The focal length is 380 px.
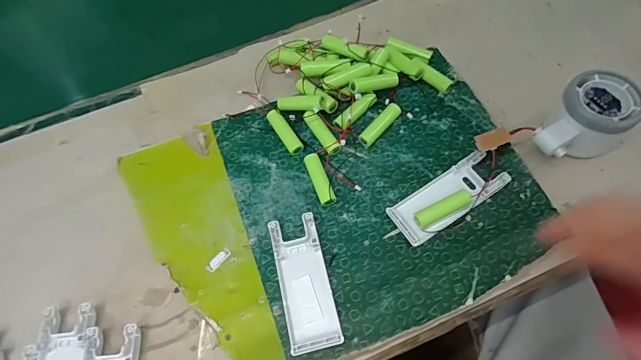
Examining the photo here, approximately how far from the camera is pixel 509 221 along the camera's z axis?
1.039ft

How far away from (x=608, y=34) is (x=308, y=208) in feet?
1.203

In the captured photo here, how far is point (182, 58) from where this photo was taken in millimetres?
1132

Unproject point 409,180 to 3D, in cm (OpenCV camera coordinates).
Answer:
(8.0, 0.0, 34.1)

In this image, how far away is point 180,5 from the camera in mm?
1073

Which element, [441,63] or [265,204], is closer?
[265,204]

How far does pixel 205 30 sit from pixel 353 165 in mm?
962

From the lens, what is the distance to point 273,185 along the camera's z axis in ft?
1.137

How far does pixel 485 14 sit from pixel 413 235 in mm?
275

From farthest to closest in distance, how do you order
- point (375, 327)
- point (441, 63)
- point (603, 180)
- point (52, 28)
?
1. point (52, 28)
2. point (441, 63)
3. point (603, 180)
4. point (375, 327)

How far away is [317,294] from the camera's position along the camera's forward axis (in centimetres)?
29.8

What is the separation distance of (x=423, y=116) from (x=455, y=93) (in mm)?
40

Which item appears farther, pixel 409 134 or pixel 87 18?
pixel 87 18

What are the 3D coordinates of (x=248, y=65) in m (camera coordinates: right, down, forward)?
(-0.076, -0.121, 0.401)

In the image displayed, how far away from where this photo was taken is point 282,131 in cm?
35.9

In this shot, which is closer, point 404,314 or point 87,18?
point 404,314

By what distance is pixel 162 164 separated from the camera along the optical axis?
358mm

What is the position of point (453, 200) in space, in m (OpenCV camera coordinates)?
(0.110, 0.017, 0.313)

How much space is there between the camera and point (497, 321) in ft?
1.623

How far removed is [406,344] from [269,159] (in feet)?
0.648

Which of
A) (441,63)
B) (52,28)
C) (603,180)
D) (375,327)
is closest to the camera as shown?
(375,327)

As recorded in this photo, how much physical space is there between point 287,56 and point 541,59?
0.262 m

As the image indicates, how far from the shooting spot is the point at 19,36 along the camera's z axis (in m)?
0.850
